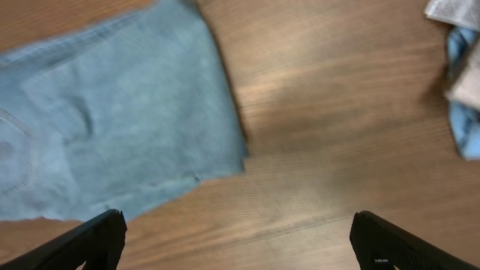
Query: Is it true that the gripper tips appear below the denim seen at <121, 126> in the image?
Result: Yes.
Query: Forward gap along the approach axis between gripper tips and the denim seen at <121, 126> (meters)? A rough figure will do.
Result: 0.21 m.
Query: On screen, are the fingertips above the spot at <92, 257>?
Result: Yes.
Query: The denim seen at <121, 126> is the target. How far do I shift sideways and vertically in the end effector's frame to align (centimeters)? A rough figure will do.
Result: You'd move 15 cm left and 5 cm down.
